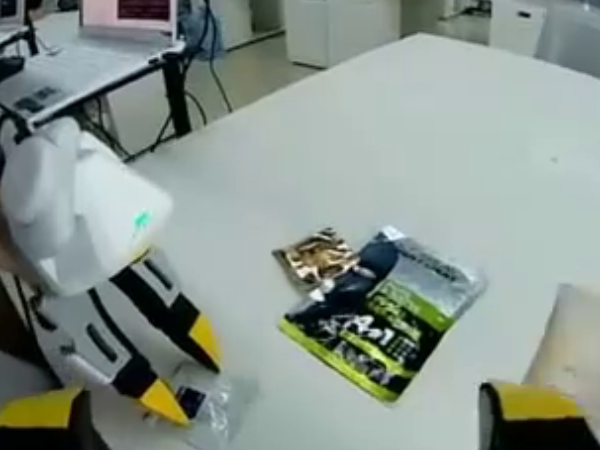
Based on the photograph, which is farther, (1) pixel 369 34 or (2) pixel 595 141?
(1) pixel 369 34

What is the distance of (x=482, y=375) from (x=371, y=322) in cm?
9.9

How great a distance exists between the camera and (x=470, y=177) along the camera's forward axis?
483mm

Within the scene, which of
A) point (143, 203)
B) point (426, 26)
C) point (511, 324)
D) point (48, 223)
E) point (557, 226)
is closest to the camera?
point (48, 223)

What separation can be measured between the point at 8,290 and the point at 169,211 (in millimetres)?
305

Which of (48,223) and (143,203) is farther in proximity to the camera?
(143,203)

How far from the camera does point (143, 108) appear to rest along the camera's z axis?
204.8cm

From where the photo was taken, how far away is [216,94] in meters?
2.691

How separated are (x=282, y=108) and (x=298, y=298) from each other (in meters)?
0.408

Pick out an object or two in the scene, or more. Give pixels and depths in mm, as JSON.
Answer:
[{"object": "laptop", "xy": [125, 0], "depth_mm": 568}]

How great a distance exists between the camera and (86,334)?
0.208m

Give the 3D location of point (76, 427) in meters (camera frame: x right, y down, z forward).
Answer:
(-0.051, 0.047, 0.078)

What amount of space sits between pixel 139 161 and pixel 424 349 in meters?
0.452

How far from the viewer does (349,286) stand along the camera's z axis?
357 mm

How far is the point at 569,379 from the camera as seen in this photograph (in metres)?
0.109

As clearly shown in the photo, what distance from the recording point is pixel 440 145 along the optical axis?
1.801 feet

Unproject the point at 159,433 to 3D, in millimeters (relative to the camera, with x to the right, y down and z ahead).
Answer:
(-97, 147, 255)

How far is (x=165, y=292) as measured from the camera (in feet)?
0.861
